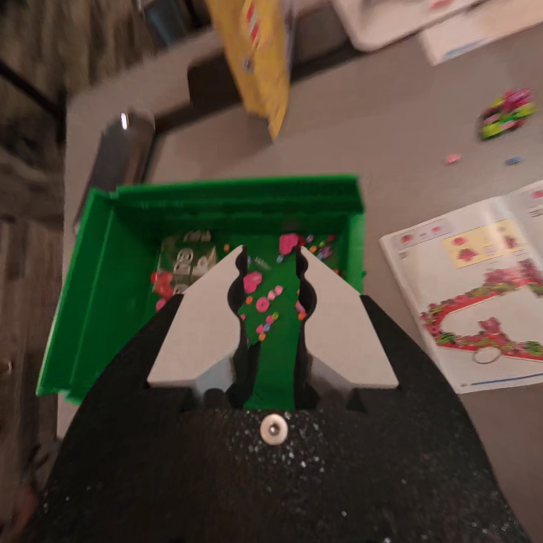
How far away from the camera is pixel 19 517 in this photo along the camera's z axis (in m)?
1.19

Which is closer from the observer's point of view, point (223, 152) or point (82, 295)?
point (82, 295)

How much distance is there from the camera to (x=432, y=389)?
0.201ft

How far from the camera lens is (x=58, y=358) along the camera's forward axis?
0.23 meters

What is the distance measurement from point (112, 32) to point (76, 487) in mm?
2998

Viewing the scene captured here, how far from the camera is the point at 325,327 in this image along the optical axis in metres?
0.08

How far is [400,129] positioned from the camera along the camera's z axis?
286 millimetres

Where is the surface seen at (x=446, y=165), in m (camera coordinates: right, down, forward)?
(0.203, -0.124, 0.264)

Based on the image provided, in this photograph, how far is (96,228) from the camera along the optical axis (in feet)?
0.84

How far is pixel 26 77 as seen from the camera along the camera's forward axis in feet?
6.79

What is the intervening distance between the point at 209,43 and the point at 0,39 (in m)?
3.85

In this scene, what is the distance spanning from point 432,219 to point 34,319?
2084 mm

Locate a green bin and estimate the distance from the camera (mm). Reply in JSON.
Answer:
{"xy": [88, 279], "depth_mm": 251}

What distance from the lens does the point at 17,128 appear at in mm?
1944

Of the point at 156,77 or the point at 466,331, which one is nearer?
the point at 466,331

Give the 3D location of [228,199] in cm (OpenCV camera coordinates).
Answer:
(-4.4, -7.4, 23.5)

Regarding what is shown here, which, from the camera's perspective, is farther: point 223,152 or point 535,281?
point 223,152

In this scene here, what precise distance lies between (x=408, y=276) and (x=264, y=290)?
16.4 centimetres
